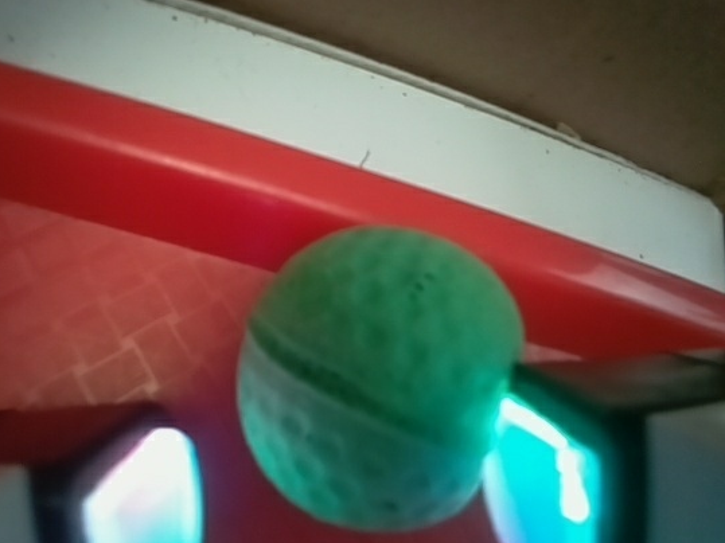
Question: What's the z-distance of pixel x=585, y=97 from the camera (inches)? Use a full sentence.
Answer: Pixel x=585, y=97 appears at a camera distance of 4.4 inches.

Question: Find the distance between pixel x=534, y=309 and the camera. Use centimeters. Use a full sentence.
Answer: The estimated depth of pixel x=534, y=309 from the camera is 9.1 centimeters.

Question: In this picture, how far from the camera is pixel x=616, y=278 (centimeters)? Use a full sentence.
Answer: The distance from the camera to pixel x=616, y=278 is 9.0 centimeters.

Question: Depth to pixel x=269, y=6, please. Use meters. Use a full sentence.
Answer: The z-distance from the camera to pixel x=269, y=6 is 0.100 meters.

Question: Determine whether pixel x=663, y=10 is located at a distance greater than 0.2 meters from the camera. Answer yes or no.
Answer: no

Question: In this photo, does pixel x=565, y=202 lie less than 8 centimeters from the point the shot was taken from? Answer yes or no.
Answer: no

